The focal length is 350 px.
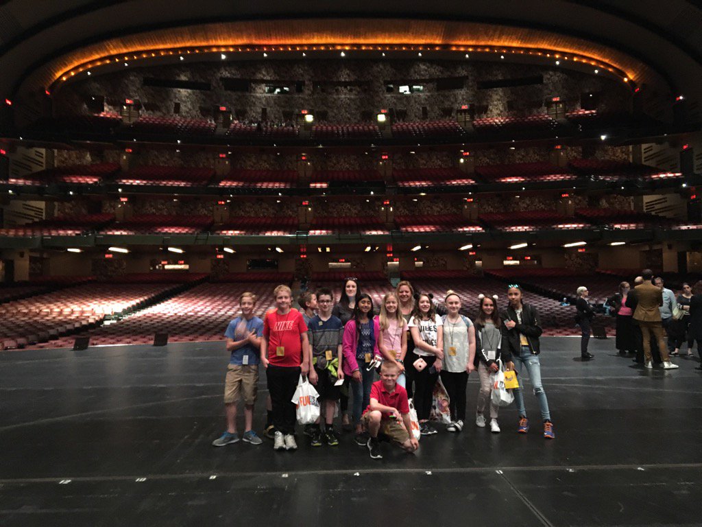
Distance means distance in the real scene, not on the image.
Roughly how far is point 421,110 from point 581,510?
29.3 meters

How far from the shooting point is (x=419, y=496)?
117 inches

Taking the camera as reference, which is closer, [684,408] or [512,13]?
[684,408]

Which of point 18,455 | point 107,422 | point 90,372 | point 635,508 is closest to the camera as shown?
point 635,508

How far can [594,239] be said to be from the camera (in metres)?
21.2

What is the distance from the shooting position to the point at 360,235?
22.2 meters

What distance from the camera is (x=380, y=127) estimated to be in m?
27.4

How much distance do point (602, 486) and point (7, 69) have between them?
106ft

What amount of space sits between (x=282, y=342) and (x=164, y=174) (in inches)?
992

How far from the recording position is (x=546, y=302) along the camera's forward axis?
16.7m

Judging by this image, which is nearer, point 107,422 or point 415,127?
point 107,422

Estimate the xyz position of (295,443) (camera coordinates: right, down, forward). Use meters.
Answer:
(-0.62, 2.01, 3.95)

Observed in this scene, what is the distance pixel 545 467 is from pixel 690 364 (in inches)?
262

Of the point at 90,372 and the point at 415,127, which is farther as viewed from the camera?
the point at 415,127

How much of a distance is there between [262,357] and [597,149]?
3080cm

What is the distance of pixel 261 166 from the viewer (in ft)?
89.0

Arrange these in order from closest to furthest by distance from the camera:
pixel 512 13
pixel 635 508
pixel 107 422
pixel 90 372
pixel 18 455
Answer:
pixel 635 508 < pixel 18 455 < pixel 107 422 < pixel 90 372 < pixel 512 13

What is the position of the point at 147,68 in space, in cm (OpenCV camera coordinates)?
(-1531, -1464, 2653)

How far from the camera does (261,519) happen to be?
270cm

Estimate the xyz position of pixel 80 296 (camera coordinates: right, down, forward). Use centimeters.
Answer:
(-1373, 165, 1795)

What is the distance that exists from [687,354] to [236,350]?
10.3m

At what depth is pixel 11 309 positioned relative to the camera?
14938 millimetres

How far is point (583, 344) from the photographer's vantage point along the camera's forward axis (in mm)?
8328
